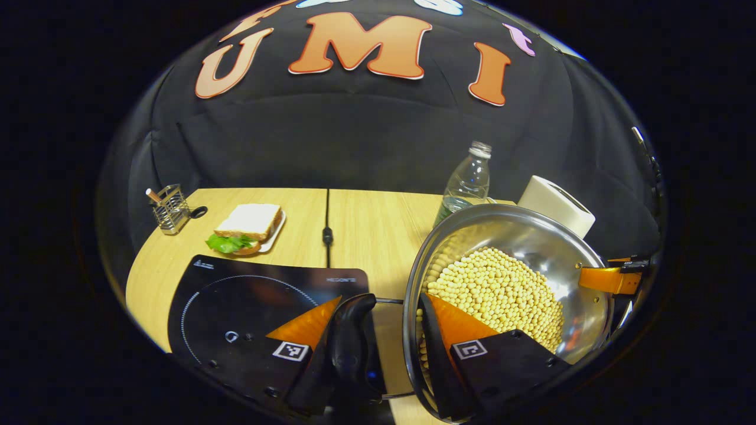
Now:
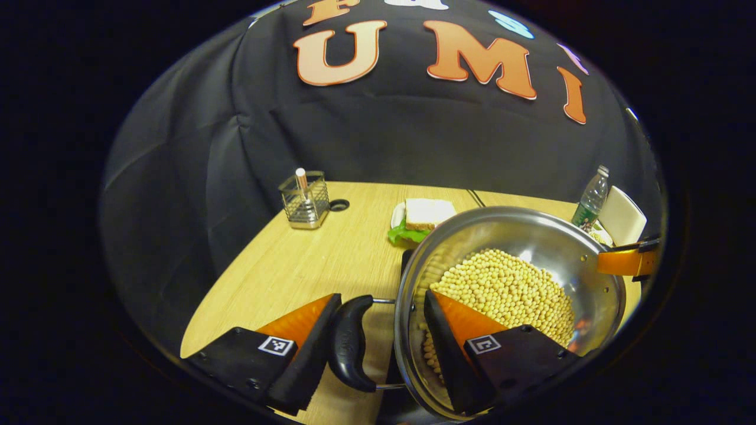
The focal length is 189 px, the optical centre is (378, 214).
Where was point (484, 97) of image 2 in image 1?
[350, 85]
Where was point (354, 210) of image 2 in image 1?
[208, 216]
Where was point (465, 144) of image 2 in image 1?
[328, 139]
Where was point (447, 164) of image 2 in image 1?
[311, 162]
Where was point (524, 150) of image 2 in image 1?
[405, 139]
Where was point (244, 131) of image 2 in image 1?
[154, 145]
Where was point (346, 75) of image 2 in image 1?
[224, 86]
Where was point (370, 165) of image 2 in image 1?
[243, 169]
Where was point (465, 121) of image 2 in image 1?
[327, 114]
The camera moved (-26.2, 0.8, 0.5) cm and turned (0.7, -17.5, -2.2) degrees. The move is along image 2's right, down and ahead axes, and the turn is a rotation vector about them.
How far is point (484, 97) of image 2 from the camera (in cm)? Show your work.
In image 1: (350, 85)
Lens distortion: too large to triangulate
Estimated depth ≈ 40.5 cm
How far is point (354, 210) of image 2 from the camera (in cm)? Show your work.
In image 1: (208, 216)
Lens distortion: too large to triangulate
Estimated depth ≈ 44.5 cm
